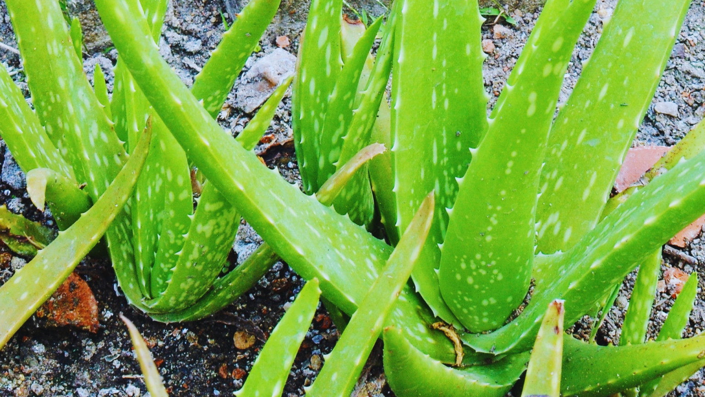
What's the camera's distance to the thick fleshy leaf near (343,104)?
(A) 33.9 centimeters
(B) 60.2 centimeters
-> (B) 60.2 centimeters
